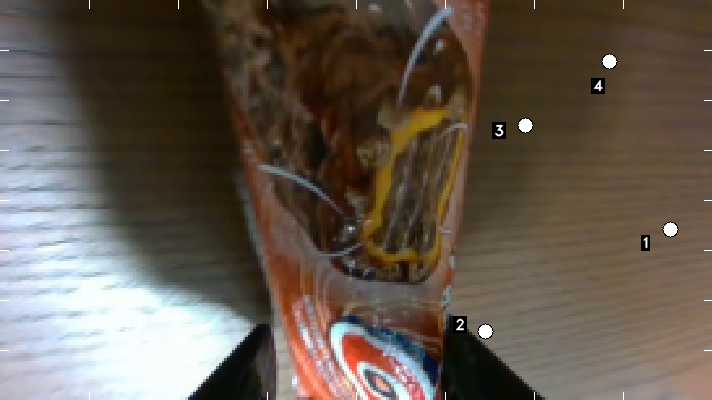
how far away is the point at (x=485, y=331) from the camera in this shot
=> Approximately 13.1 cm.
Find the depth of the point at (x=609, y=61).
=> Approximately 9.5 cm.
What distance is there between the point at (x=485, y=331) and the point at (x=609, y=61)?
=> Approximately 8.4 cm.
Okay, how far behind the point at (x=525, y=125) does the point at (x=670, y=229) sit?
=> Approximately 4.0 cm.
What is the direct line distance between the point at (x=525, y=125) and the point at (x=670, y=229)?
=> Approximately 8.1 cm.
